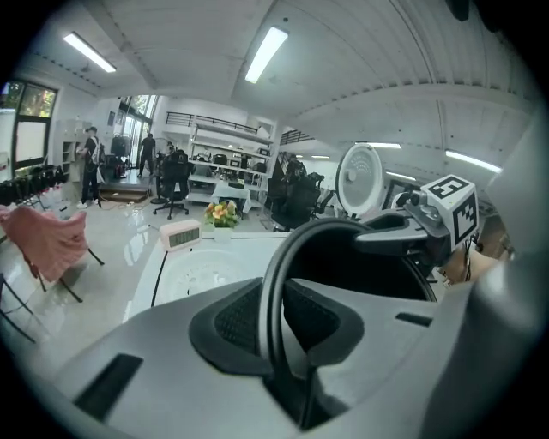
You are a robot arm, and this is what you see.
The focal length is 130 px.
Estimate, in the real 3D scene, the distance from point (383, 199) to point (298, 183). Round it.
525 cm.

From where this photo was taken, how far away is point (274, 269)? Round it.
10 cm.

Which is farther away in this picture, point (383, 199) or point (298, 183)?
Point (383, 199).

I'm checking: point (259, 171) further than 170 cm from the camera?
Yes.

Where along the depth axis is point (345, 193), counting from the camera? Round it.
41 cm.

